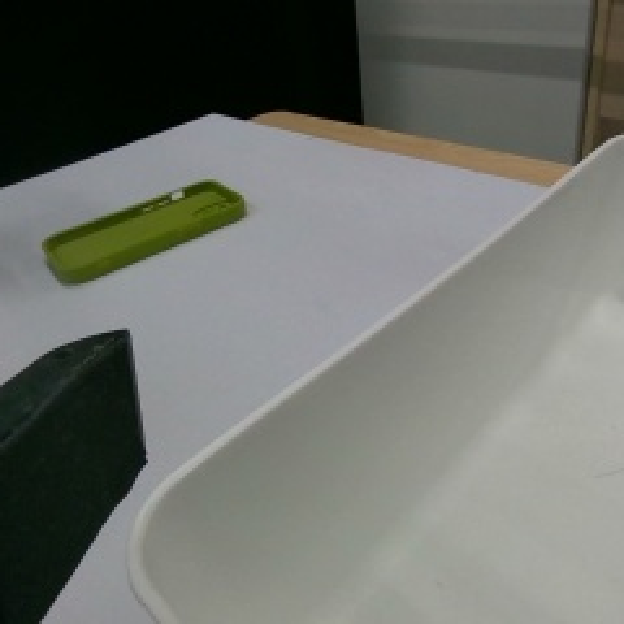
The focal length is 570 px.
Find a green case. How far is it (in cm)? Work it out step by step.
Pixel: (89, 250)
Endpoints: (51, 264), (241, 195)
Size in pixels = √((241 - 51)² + (264 - 195)²) = 202 px
Physical size ≈ 15.4 cm
Depth = focal length × physical size / size in pixels = 570 × 15.4 / 202 = 43.5 cm
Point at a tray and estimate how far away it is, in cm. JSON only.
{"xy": [458, 484], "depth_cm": 22.5}
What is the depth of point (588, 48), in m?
1.368
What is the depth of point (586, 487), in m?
0.218
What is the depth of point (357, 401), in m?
0.167
